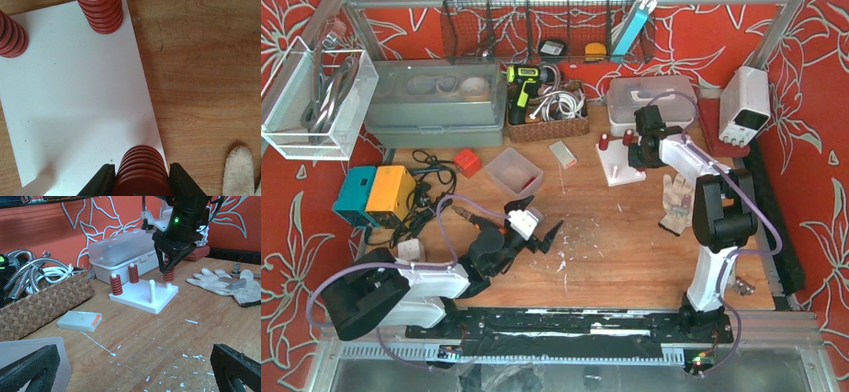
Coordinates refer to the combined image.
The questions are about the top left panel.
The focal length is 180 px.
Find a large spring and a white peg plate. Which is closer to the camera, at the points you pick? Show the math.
Large spring: at (142, 185), depth ~ 7.7 cm
White peg plate: at (78, 106), depth ~ 14.8 cm
Compare the depths: 7.7 < 14.8
Closer: large spring
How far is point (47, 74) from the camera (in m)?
0.147
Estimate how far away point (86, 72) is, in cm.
14.8
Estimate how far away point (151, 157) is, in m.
0.100
